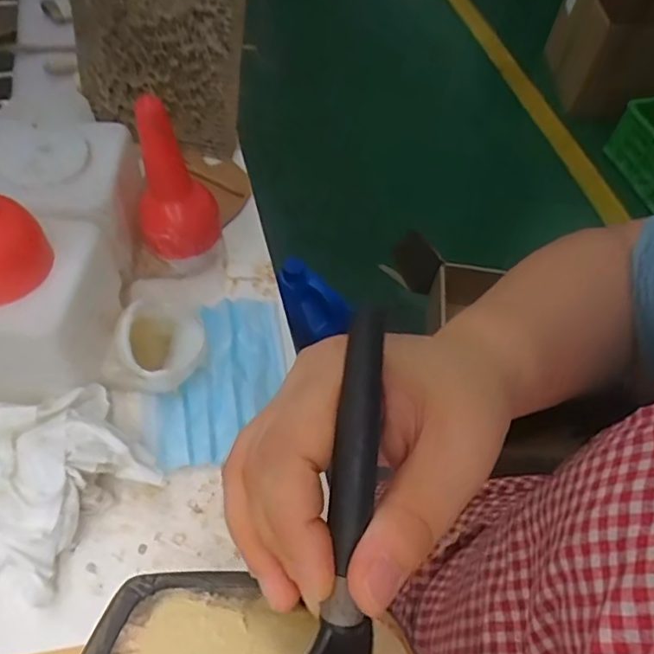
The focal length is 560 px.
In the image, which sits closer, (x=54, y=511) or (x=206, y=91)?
(x=54, y=511)

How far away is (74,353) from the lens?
404 millimetres

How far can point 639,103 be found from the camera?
1.836 metres

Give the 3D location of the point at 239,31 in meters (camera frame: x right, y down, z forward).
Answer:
(-0.085, -0.283, 0.533)

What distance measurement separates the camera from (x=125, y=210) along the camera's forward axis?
462mm

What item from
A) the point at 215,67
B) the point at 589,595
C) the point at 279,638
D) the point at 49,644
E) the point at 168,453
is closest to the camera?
the point at 279,638

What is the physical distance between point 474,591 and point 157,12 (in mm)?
552

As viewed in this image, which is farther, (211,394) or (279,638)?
(211,394)

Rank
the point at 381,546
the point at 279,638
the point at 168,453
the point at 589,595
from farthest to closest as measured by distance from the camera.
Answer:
the point at 168,453 > the point at 589,595 > the point at 279,638 > the point at 381,546

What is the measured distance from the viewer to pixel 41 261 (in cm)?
37.7

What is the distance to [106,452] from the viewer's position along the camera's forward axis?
0.383m

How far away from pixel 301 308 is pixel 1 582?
30.49 inches

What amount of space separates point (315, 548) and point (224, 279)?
1.249 ft

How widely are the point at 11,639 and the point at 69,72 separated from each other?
1.846 ft

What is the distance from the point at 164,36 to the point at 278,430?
0.500 m

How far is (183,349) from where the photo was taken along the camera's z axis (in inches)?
17.33

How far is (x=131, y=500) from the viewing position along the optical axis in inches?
16.00

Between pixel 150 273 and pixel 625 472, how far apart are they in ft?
1.334

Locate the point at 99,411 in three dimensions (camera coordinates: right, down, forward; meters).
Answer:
(-0.174, 0.065, 0.425)

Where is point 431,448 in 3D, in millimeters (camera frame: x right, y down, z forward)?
(34, 40, 190)

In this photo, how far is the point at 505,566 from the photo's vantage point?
1.048 ft

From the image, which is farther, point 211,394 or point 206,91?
point 206,91

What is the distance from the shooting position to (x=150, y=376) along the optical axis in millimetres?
427
